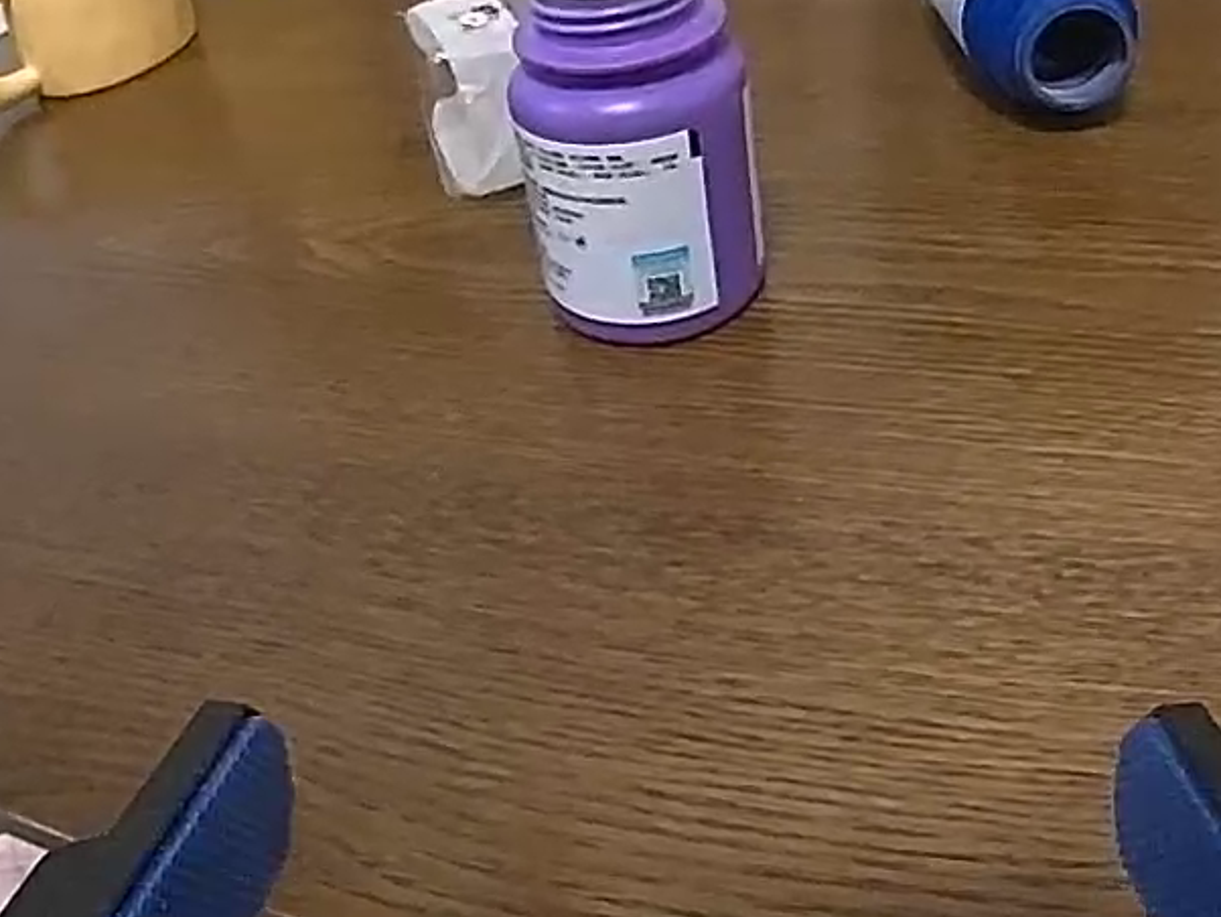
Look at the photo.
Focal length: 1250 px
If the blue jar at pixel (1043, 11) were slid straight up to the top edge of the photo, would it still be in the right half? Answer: yes
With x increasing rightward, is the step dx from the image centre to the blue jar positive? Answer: yes
